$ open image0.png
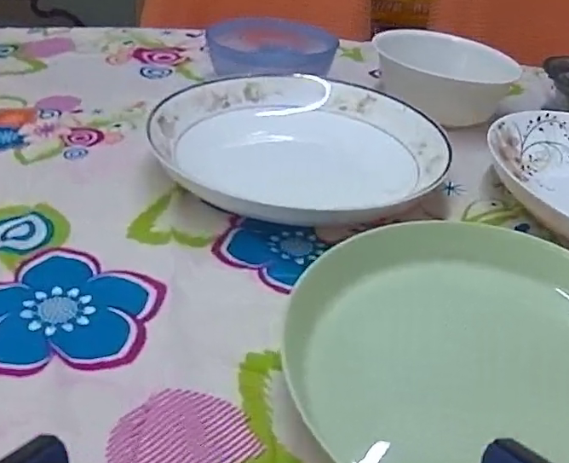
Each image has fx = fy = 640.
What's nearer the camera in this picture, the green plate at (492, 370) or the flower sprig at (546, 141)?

the green plate

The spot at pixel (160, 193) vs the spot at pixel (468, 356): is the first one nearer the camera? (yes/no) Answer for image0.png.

no

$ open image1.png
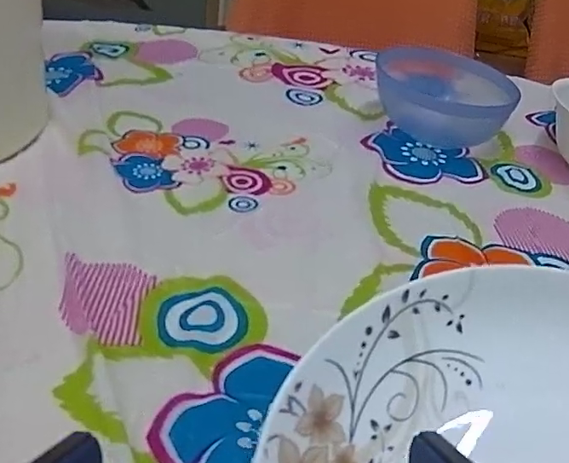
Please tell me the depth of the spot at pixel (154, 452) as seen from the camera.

0.200 m

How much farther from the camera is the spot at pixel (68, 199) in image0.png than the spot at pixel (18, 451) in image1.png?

0.141 m

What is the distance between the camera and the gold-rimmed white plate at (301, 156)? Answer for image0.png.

0.386 m

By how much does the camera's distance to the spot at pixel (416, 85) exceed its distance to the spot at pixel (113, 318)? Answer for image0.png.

0.164 m

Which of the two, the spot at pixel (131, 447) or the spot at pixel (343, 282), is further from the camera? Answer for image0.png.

the spot at pixel (343, 282)

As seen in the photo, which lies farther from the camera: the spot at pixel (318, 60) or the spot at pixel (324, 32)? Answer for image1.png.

the spot at pixel (324, 32)

